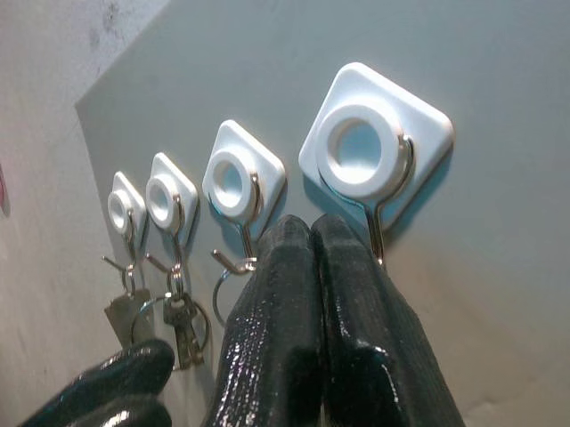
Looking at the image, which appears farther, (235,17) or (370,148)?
(235,17)

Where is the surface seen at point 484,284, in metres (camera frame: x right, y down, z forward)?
(0.054, 0.021, 0.097)

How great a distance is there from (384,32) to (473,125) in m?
0.04

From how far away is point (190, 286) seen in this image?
202 mm

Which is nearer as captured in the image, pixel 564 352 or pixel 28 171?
pixel 564 352

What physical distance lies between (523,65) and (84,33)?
10.70 inches

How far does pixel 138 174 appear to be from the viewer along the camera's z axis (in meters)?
0.23

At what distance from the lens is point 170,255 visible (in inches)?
8.42

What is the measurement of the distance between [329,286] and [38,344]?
71.3cm

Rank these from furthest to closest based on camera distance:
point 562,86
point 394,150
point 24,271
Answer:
1. point 24,271
2. point 394,150
3. point 562,86

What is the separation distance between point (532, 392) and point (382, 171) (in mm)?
71

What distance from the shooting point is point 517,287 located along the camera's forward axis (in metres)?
0.09

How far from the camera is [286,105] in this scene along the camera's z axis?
0.435 feet

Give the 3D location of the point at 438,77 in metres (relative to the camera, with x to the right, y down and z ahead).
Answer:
(0.041, -0.035, 0.095)

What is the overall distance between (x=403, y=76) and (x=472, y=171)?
3.2 centimetres

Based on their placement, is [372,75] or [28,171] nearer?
[372,75]

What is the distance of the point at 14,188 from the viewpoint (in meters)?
0.51

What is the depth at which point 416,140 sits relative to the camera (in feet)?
0.33

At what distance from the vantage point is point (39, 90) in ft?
1.12

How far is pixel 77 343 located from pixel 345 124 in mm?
466

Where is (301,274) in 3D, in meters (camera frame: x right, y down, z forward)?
(0.003, 0.012, 0.068)

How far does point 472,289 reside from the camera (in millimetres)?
100

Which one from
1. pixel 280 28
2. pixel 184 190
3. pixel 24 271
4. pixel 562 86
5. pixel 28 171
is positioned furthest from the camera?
pixel 24 271
